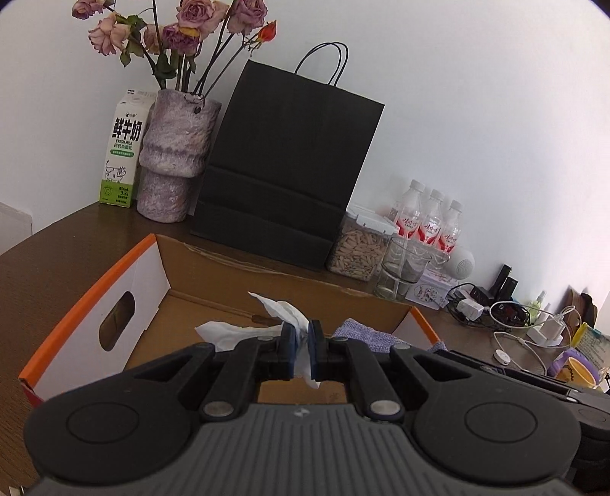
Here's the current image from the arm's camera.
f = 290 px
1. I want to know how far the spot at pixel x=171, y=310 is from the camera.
28.6 cm
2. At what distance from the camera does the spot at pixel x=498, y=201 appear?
62.5 cm
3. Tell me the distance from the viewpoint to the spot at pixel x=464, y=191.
61.0 cm
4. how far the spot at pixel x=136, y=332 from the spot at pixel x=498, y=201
81.8 cm
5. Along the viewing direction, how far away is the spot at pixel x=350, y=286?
52.9 cm
